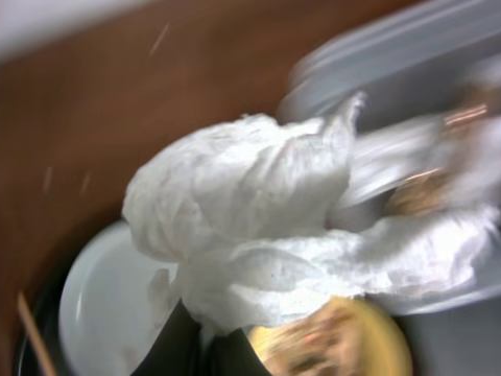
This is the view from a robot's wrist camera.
forward gap from fingertips along the gripper's axis to the small yellow bowl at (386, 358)	12.4 centimeters
wrist-cam TCP alignment to the small yellow bowl	Right: 15.3 centimeters, then down: 17.4 centimeters
